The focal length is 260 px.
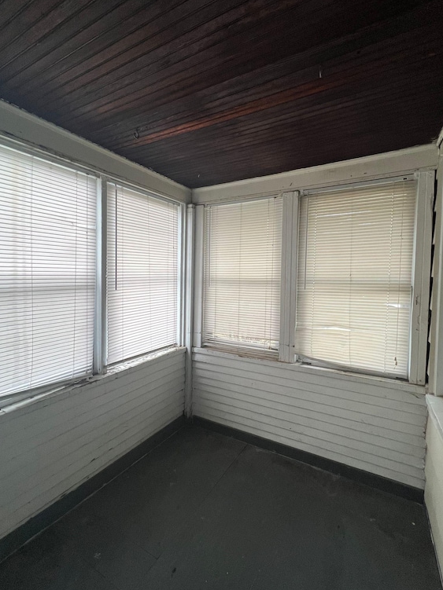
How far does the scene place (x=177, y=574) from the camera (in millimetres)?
1563

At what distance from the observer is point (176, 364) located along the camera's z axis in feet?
9.75

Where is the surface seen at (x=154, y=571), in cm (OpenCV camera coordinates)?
(-38, 159, 158)

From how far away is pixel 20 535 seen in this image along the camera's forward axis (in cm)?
174

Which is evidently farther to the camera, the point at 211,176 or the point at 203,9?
the point at 211,176

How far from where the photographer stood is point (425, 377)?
77.1 inches

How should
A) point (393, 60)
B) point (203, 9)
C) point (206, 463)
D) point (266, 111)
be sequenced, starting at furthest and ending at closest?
point (206, 463) → point (266, 111) → point (393, 60) → point (203, 9)

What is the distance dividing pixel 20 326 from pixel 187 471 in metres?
1.78

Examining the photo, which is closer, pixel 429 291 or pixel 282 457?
pixel 429 291

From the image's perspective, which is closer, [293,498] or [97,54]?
[97,54]

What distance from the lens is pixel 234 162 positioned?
2.30 m

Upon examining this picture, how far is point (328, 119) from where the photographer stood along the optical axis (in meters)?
1.61

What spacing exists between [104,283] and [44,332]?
1.80ft

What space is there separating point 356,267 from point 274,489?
6.42 feet

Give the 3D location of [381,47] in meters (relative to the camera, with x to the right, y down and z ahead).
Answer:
(0.70, -1.08, 1.07)

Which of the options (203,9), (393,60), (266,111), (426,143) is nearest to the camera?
(203,9)

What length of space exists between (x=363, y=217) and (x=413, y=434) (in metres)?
1.77

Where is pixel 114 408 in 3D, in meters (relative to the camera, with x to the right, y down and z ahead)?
(-0.90, 0.96, 2.30)

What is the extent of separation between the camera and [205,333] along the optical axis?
3060 millimetres

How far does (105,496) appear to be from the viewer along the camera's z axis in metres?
2.11

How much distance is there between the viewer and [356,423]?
219cm

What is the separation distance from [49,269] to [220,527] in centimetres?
213

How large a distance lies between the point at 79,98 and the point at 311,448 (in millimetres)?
3161
